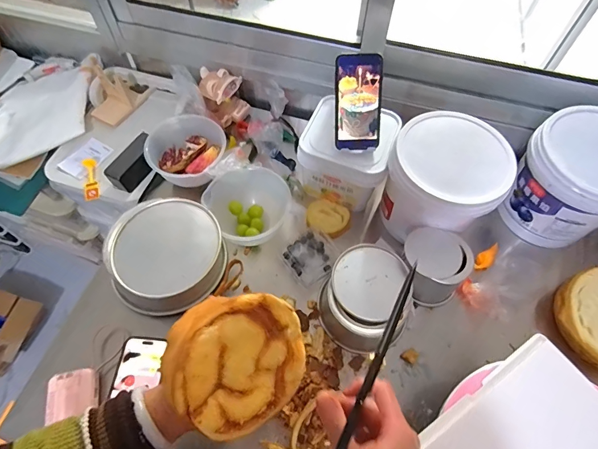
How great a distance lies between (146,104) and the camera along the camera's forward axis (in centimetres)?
90.9

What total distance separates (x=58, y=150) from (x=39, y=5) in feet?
1.24

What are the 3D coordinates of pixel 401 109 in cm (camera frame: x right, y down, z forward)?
(23.7, -26.7, 86.5)

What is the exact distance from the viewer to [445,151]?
607 millimetres

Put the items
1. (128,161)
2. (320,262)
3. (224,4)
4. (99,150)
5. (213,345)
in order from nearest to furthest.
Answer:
(213,345)
(320,262)
(128,161)
(99,150)
(224,4)

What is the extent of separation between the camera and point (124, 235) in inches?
25.37

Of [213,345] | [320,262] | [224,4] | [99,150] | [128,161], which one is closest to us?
[213,345]

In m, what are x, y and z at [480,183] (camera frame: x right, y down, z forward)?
(0.280, -0.064, 0.574)

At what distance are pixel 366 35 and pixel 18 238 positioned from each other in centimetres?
146.8

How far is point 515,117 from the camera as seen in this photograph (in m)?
0.81

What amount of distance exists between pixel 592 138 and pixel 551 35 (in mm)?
1834

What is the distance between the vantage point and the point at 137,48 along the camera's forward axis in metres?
0.89

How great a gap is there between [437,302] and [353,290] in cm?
17.2

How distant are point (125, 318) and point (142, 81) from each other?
57.0 centimetres

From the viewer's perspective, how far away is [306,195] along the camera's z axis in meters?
0.80

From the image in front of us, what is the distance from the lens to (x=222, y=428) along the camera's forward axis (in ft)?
1.18

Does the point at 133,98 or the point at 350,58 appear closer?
the point at 350,58

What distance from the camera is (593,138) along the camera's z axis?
0.63 meters

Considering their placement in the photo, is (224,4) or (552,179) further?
(224,4)

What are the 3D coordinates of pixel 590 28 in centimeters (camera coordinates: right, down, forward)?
(124.4, -83.6, 159.0)

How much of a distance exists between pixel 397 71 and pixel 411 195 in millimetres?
329

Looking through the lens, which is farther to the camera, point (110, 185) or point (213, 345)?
point (110, 185)

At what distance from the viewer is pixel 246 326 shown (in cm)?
37.5
